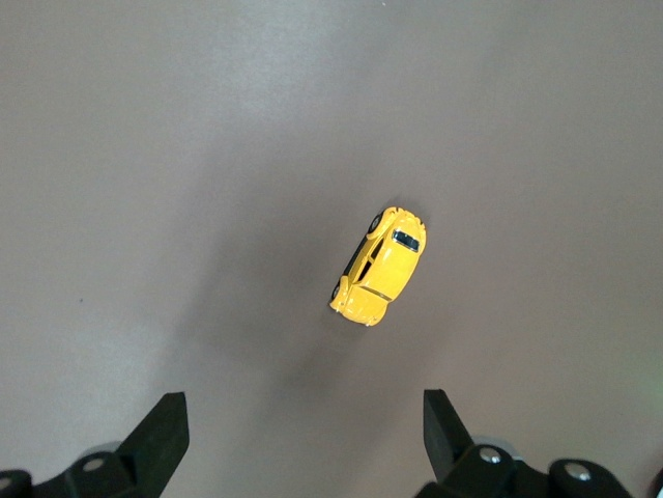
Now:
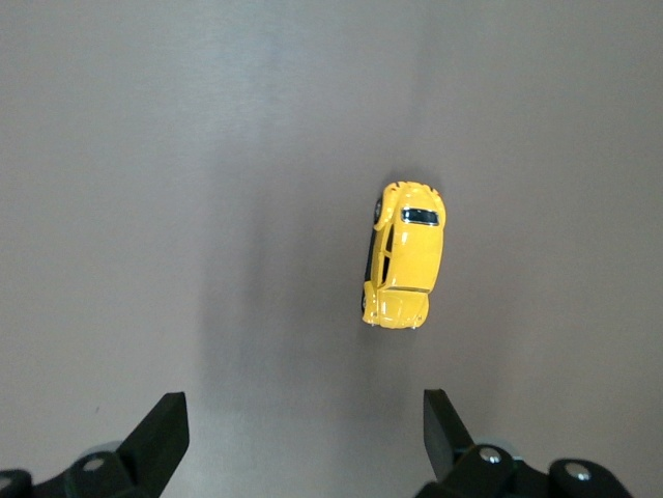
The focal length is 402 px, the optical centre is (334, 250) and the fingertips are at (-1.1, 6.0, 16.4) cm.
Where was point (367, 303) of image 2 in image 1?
[338, 293]
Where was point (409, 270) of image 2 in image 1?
[382, 278]
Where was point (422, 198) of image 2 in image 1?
[411, 227]
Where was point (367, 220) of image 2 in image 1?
[363, 227]
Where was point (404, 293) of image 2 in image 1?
[371, 294]
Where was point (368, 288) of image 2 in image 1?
[343, 281]
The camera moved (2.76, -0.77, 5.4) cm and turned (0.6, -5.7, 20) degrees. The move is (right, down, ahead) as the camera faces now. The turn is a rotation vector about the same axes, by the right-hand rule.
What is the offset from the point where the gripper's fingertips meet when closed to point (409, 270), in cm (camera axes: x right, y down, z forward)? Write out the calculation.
Match in image 1: (382, 278)
Lens distortion: small
Corrected for the turn = (382, 278) rotated by (-0.6, 5.7, -20) degrees = (430, 257)
Parallax in x = 430 - 409 = 21 px
Pixels from centre = 430 - 334 = 96 px
Depth = (focal length * move right - pixels from centre * move ahead) / parallax = (402 * 2.76 - 96 * 5.4) / 21 = (1109.52 - 518.4) / 21 = 591.12 / 21 = 28.1 cm
Right of the camera = (x - centre x) * depth / focal length = (409 - 334) * 28.1 / 402 = 5.2 cm
Down from the camera = (y - centre y) * depth / focal length = (270 - 250) * 28.1 / 402 = 1.4 cm
Offset = (right, down, depth) - fingertips = (5.2, 1.4, 28.1) - (-1.1, 6.0, 16.4) = (6.3, -4.6, 11.7) cm
Would closing now pinch that exact spot? no
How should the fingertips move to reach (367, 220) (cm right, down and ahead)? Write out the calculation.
Match in image 1: (363, 227)
Lens distortion: small
Corrected for the turn = (363, 227) rotated by (-0.6, 5.7, -20) degrees = (394, 215)
Parallax in x = 394 - 367 = 27 px
Pixels from centre = 394 - 334 = 60 px
Depth = (focal length * move right - pixels from centre * move ahead) / parallax = (402 * 2.76 - 60 * 5.4) / 27 = (1109.52 - 324) / 27 = 785.52 / 27 = 29.1 cm
Right of the camera = (x - centre x) * depth / focal length = (367 - 334) * 29.1 / 402 = 2.4 cm
Down from the camera = (y - centre y) * depth / focal length = (220 - 250) * 29.1 / 402 = -2.2 cm
Offset = (right, down, depth) - fingertips = (2.4, -2.2, 29.1) - (-1.1, 6.0, 16.4) = (3.5, -8.2, 12.7) cm
Would closing now pinch that exact spot? no
